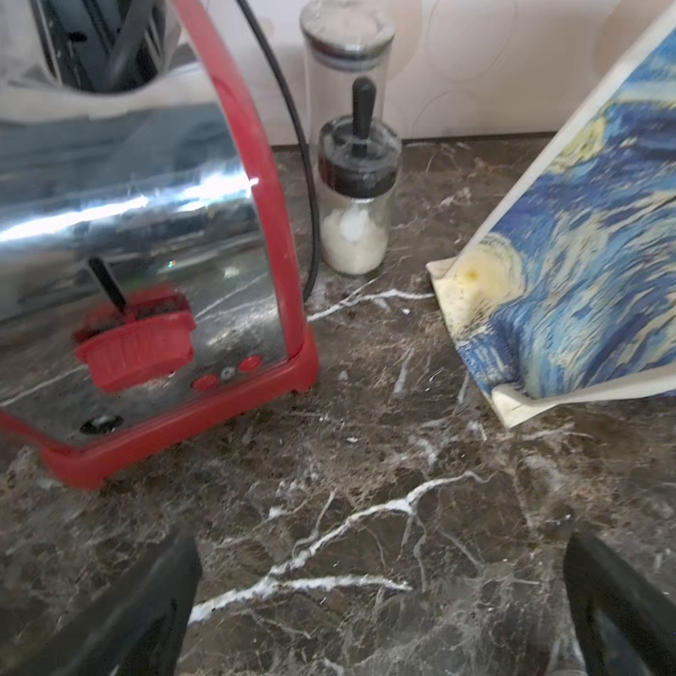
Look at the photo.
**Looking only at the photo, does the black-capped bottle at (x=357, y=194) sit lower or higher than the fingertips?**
Higher.

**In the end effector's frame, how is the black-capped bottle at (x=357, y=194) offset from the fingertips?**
0.018 m to the left; 0.049 m up; 0.233 m forward.

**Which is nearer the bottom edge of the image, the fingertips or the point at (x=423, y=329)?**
The fingertips.

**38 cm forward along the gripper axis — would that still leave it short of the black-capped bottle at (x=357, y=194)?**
No.

